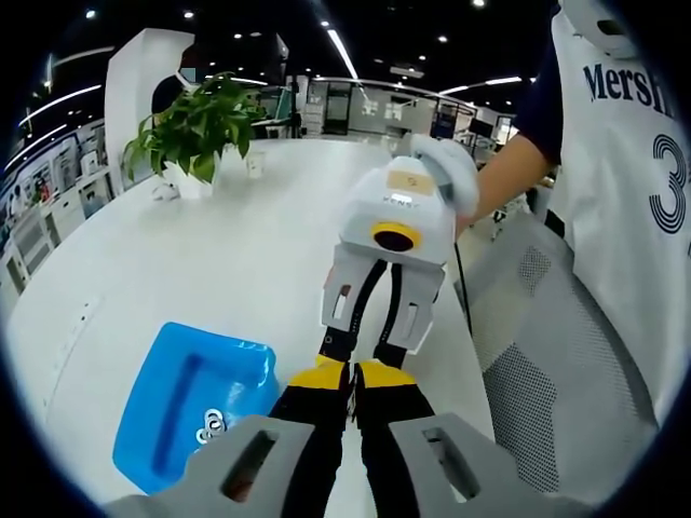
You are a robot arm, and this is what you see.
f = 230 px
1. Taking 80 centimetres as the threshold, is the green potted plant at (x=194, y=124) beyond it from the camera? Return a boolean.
False
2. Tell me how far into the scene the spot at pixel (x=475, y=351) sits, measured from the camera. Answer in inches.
From the viewpoint of this photo, the spot at pixel (x=475, y=351) is 9 inches away.
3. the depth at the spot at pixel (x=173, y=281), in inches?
In this image, the depth of the spot at pixel (x=173, y=281) is roughly 11 inches.
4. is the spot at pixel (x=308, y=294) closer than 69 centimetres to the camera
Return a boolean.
True
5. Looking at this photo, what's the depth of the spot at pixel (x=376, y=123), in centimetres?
Measured from the camera, the spot at pixel (x=376, y=123) is 532 centimetres away.
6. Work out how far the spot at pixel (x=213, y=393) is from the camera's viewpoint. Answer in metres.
Relative to the camera, the spot at pixel (x=213, y=393) sits at a depth of 0.16 metres.
